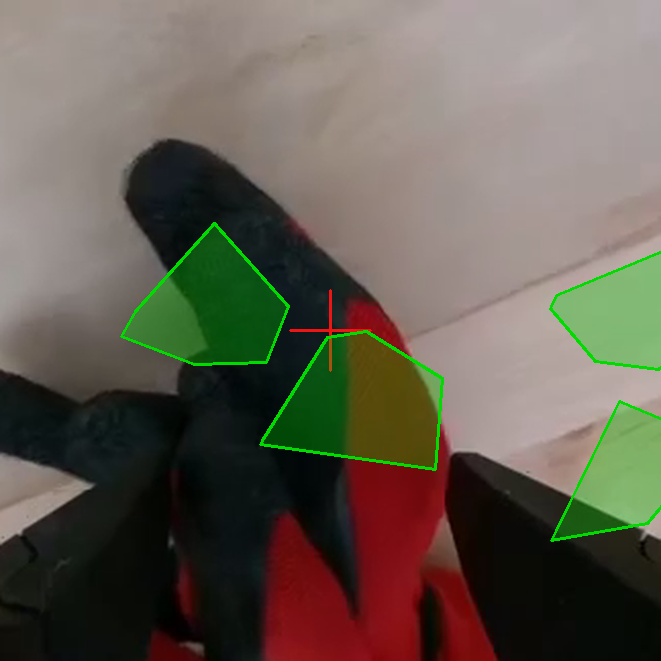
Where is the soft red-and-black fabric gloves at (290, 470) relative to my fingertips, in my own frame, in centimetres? left: 0.5 centimeters, up: 1.1 centimeters, back: 1.4 centimeters
